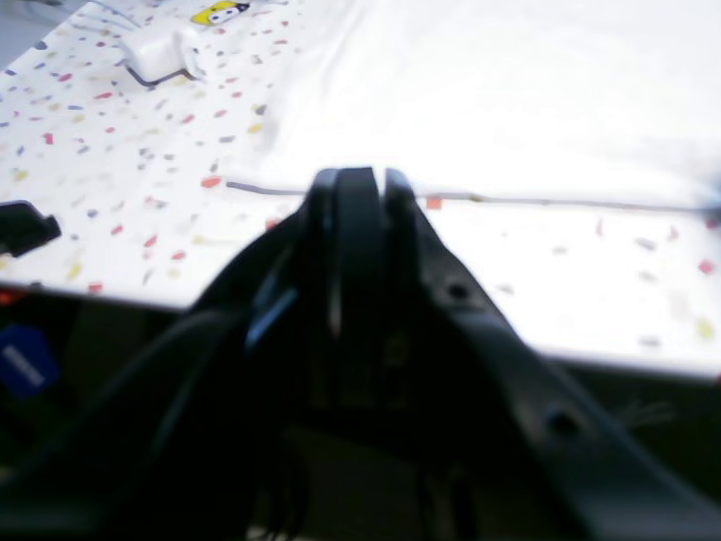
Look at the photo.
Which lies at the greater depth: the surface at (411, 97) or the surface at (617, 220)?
The surface at (411, 97)
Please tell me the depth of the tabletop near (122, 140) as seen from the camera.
40.2 cm
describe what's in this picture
A black gripper points at a speckled white tabletop with a white cloth laid on it and a small white plastic object near the upper left.
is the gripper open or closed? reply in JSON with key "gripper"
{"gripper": "closed"}
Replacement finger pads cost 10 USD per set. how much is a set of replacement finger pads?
A set costs 10 USD.
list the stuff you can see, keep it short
speckled table, white cloth, black gripper, white plastic object, yellow sticker
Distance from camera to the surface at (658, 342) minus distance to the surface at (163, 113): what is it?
-18.6 cm
